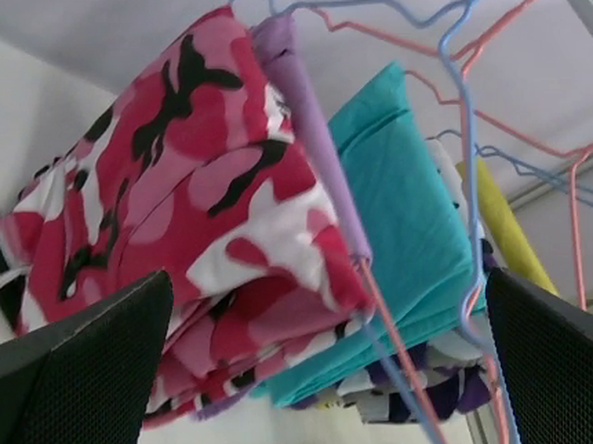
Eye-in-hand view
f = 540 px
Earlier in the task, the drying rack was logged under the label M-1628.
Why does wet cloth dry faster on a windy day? Wind carries away the moist air near the cloth, so water evaporates more quickly.
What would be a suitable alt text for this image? Colourful cloth items draped on a rack of thin blue and pink bars, seen from a gripper camera.
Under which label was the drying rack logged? M-1628
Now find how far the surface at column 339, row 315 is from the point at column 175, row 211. approximately 13.7cm
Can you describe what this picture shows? Several pieces of colourful fabric, including a camouflage-patterned one and a teal one, hang over thin blue and pink rails, with dark gripper fingers at the lower corners.
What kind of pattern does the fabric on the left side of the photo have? It has a camouflage-style pattern of irregular blotches in red, pink, white and black.
